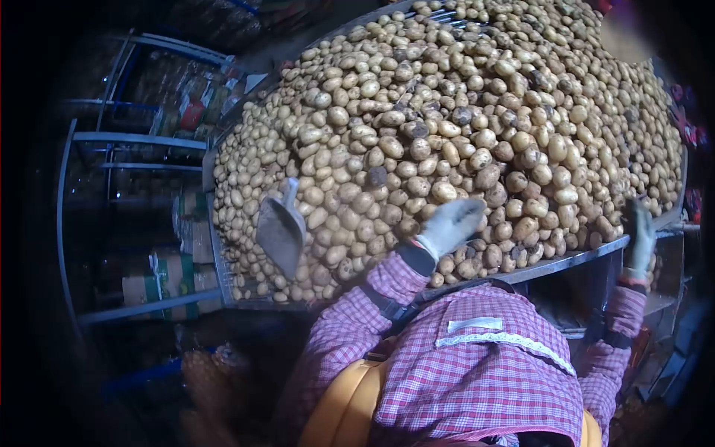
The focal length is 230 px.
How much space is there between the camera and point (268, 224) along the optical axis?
66.1cm

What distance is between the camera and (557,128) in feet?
1.246

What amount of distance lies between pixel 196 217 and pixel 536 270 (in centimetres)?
170.5

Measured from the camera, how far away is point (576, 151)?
13.07 inches

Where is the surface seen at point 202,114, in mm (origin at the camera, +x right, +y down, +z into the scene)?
(-1732, -1187, 1662)

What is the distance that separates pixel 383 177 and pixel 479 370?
44.2 centimetres

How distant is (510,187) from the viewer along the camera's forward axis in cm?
43.0

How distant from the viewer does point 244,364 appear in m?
1.080

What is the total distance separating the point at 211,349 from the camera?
103.8 centimetres

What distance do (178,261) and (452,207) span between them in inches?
59.39

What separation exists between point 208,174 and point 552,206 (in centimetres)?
142.5

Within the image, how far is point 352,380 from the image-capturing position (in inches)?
7.81

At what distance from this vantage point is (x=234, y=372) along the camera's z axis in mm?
991

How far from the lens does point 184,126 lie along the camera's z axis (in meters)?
1.562

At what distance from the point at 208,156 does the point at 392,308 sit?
3.878 feet

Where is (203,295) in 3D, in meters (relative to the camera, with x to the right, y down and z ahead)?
(-1.090, 0.437, 1.157)

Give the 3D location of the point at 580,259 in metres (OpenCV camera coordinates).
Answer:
(0.504, 0.073, 0.370)

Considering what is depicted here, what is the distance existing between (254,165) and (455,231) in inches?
26.03
